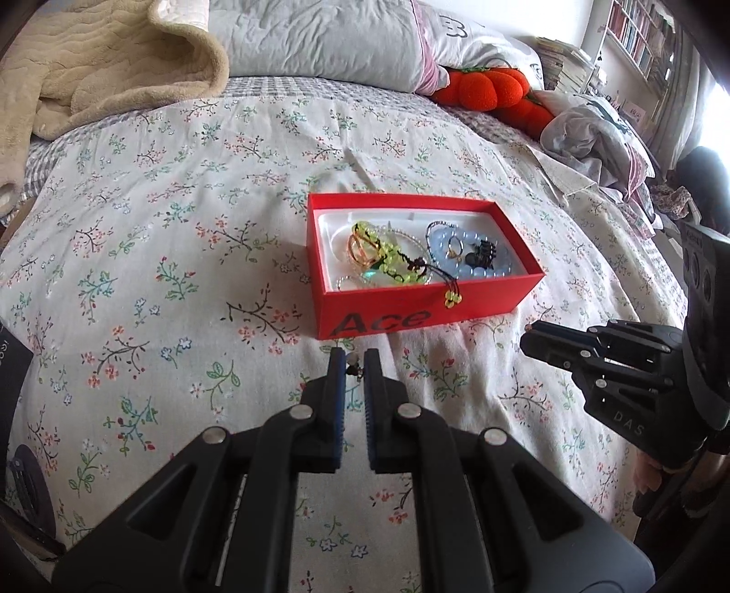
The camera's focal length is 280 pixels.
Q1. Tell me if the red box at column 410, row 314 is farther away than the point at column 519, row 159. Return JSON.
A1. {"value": false}

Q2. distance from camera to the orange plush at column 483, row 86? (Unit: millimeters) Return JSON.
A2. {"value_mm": 596}

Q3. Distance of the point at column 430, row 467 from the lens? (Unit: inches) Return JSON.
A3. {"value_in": 2.2}

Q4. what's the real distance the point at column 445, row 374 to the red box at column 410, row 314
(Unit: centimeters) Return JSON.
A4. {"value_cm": 5.3}

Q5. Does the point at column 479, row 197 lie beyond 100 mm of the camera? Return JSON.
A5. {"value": true}

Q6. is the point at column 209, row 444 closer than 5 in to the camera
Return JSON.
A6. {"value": true}

